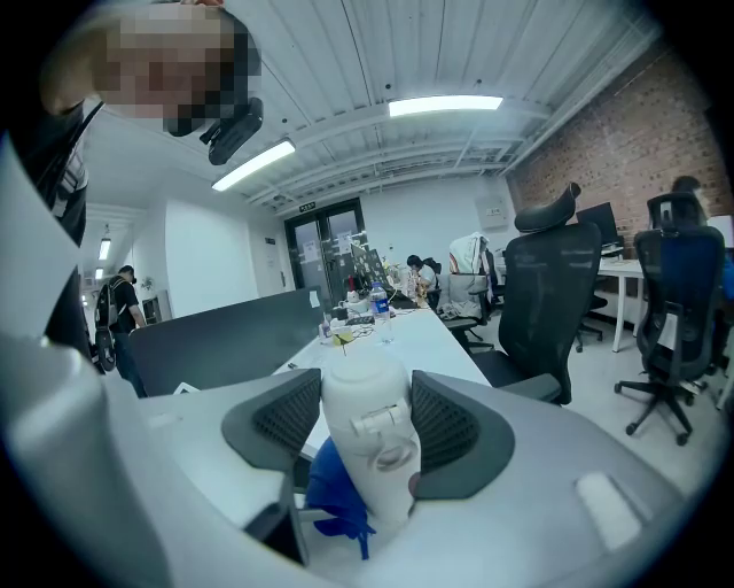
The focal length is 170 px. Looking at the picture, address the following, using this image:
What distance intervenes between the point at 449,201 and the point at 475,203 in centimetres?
50.9

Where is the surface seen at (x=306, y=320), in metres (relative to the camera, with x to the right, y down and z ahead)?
(-0.259, 0.150, 0.724)

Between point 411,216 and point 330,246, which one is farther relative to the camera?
point 330,246

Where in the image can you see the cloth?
[333,488]

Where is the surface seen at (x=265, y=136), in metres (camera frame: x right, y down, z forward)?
(-1.179, -1.751, 1.477)

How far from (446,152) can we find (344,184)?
6.239 feet

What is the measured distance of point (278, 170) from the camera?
2183mm

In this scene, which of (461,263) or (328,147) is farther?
(328,147)

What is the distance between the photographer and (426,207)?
301.9cm

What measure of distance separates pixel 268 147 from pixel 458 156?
2.824 metres

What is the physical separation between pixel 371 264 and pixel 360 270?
0.176 metres

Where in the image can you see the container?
(369,448)

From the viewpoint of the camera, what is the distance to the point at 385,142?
2057 mm

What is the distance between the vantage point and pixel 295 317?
0.651m

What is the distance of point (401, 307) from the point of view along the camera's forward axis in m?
1.081

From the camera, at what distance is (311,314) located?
766 mm

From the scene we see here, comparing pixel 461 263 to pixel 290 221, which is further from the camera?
pixel 290 221

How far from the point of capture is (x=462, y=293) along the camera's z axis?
156.0 cm

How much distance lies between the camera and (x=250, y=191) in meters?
2.453
